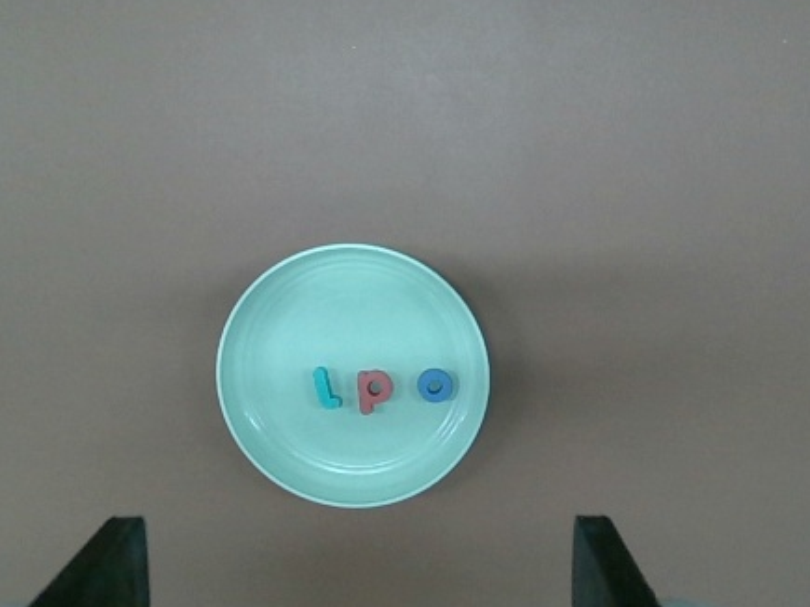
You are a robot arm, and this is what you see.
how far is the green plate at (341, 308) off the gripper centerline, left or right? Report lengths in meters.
Left by 0.039 m.
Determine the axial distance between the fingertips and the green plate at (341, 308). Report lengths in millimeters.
Approx. 370 mm.
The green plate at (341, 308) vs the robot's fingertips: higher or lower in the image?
Higher.
